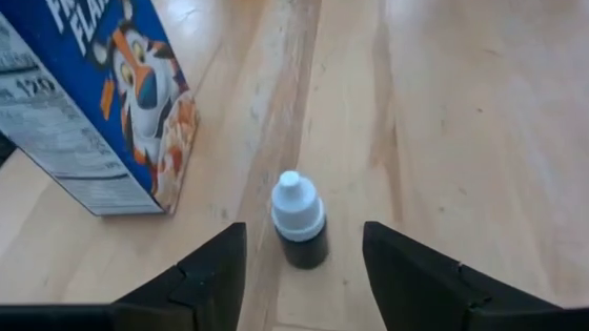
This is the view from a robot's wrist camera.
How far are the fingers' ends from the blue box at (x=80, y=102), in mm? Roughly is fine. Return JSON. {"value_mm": 82}
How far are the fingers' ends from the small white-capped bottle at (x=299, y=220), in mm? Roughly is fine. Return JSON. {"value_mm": 6}
